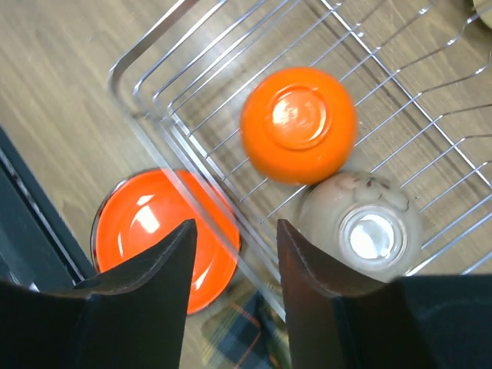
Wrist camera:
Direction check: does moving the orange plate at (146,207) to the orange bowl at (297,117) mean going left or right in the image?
Right
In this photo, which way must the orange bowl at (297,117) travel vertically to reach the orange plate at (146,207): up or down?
Down
